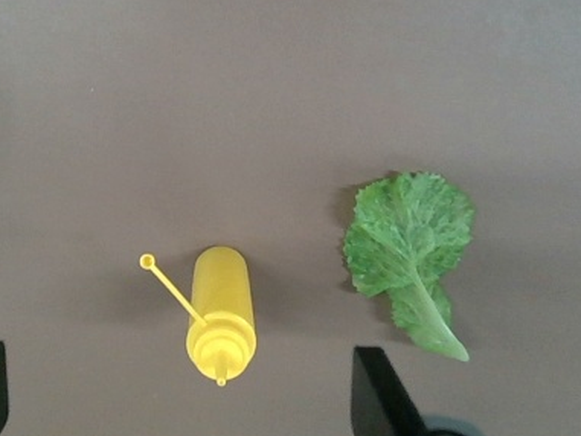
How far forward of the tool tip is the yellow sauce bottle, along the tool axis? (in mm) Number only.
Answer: 213
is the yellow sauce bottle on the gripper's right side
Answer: yes
